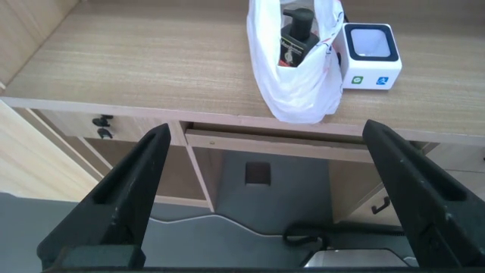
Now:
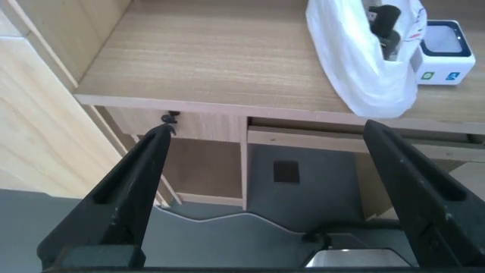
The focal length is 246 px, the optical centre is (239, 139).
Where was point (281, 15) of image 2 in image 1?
[226, 17]
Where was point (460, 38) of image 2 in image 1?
[390, 42]
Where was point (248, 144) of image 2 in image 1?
[193, 147]
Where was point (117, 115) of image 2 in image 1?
[53, 117]
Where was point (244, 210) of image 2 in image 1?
[212, 212]
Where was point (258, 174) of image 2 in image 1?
[228, 175]
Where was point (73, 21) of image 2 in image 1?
out of view
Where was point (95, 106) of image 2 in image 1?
[31, 109]
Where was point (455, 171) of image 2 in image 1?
hidden
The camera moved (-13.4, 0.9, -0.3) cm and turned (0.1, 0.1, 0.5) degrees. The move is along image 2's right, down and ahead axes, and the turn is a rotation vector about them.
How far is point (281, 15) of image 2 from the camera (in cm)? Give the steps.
Match in image 1: (226, 17)
Lens distortion: small
With the camera's turn undone = (226, 17) rotated by (-0.1, -0.1, -0.5) degrees = (225, 18)
Shift in x = 225 - 281 = -56 px
Pixels from centre = 225 - 239 = -14 px
Depth = (focal length * move right - pixels from centre * move ahead) / shift = (246 * (-13.4) - (-14) * (-0.3)) / (-56) = (-3296.4 - 4.2) / (-56) = -3300.6 / (-56) = 58.9 cm
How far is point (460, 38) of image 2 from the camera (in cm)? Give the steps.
Match in image 1: (390, 42)
Lens distortion: too large to triangulate
Depth by eye ~ 43.8 cm
